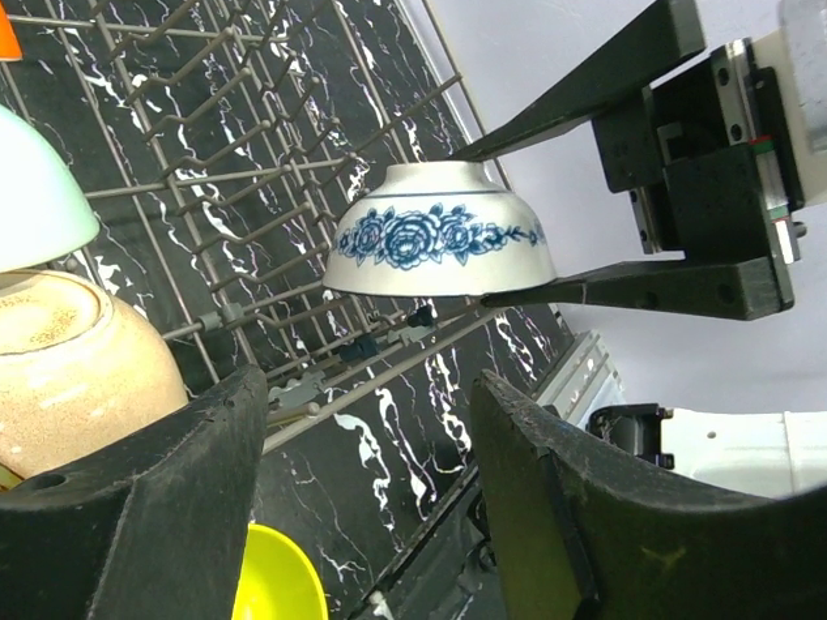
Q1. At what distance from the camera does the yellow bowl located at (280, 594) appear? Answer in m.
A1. ~0.33 m

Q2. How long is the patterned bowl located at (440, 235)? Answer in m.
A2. ~0.09 m

